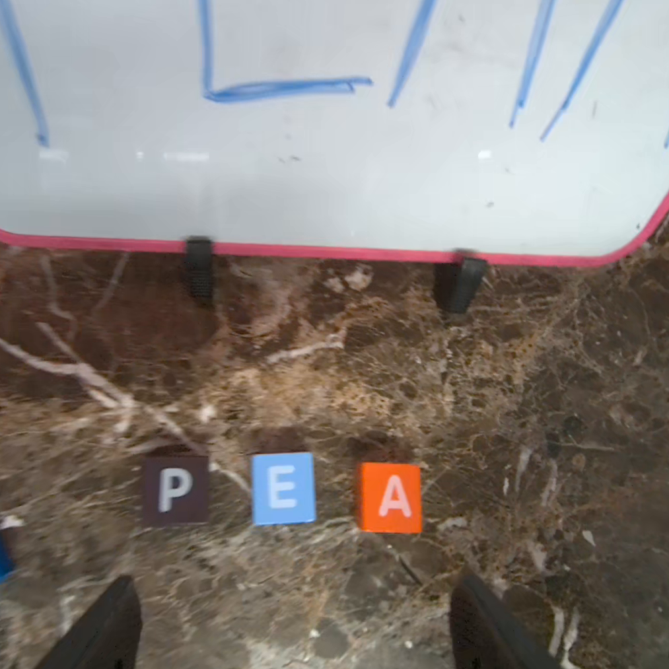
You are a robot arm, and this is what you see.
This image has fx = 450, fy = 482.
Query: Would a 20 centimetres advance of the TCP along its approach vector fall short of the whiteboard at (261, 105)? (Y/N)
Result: N
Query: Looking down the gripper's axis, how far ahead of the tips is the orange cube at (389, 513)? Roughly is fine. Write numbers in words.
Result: nine centimetres
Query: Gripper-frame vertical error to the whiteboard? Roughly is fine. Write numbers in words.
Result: nine centimetres up
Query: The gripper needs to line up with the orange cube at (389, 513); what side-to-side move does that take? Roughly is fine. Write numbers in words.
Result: five centimetres right
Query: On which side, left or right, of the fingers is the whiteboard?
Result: left
